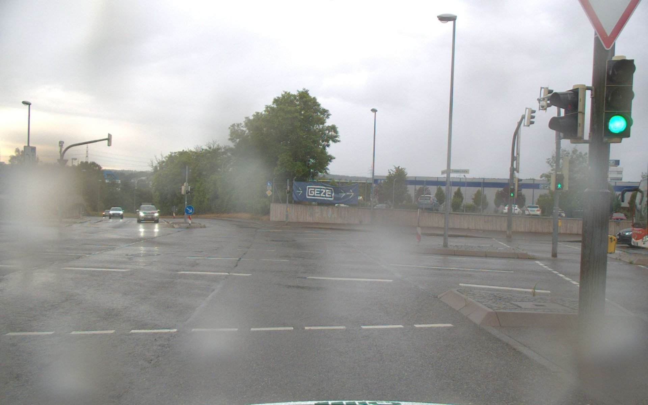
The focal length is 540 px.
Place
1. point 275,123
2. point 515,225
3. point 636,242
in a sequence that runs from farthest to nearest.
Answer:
point 275,123 > point 515,225 > point 636,242

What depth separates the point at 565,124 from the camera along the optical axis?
6.20m

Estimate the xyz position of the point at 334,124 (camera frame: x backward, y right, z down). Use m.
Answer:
(-50.98, 0.52, -6.64)

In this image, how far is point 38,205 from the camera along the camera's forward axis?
60.5m

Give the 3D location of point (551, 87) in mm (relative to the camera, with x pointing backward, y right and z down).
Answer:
(-6328, 2577, -1238)

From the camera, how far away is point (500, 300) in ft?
26.9

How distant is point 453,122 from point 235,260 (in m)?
9.51

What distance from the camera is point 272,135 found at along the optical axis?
4965 centimetres

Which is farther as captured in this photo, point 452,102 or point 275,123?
point 275,123

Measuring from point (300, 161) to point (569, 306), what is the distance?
4203 centimetres

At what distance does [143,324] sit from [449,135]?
14995mm

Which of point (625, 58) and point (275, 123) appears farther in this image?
point (275, 123)

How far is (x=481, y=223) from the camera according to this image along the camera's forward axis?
34.5m

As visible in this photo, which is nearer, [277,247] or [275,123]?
[277,247]

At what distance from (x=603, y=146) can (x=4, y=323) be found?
750 cm

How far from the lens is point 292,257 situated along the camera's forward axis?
15979 millimetres

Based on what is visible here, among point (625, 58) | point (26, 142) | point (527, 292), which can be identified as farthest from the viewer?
point (26, 142)

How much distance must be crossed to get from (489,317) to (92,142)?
39912mm

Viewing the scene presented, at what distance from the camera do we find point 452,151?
19.8 meters

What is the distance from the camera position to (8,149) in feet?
121

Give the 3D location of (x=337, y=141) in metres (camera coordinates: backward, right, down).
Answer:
(-50.52, 0.74, -5.05)

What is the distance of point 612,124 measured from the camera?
19.5ft

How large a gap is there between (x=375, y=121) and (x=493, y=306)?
3231cm
